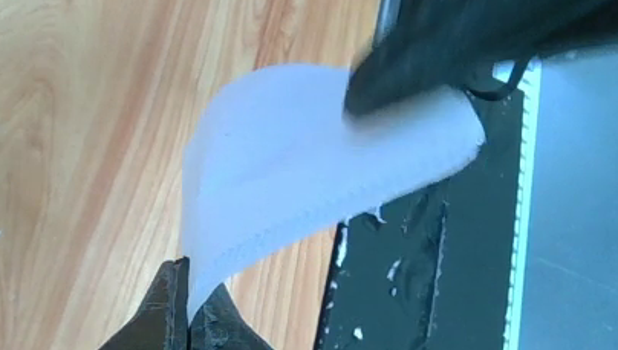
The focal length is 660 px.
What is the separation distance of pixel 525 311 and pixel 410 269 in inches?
3.42

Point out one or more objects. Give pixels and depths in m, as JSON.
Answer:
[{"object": "filter", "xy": [299, 171], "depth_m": 0.113}]

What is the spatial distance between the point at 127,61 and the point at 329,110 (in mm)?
217

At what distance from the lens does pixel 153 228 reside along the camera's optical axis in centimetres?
29.7

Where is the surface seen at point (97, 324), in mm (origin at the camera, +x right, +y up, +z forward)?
(-91, -64, 270)

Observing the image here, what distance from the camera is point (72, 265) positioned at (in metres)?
0.271

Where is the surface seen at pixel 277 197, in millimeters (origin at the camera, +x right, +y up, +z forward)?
(-6, -4, 110)

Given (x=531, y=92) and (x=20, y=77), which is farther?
(x=531, y=92)

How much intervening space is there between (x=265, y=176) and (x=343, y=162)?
0.54 inches

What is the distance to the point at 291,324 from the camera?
0.325 meters

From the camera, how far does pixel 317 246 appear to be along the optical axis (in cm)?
34.6

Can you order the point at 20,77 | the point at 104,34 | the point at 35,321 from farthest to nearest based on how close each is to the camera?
the point at 104,34
the point at 20,77
the point at 35,321

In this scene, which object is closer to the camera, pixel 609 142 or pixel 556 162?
pixel 556 162

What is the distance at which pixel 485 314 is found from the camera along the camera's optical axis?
0.392 metres

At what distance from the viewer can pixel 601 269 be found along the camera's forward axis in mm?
463

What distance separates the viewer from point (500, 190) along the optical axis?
16.81 inches

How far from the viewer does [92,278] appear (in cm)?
27.4

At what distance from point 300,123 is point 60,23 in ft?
0.718
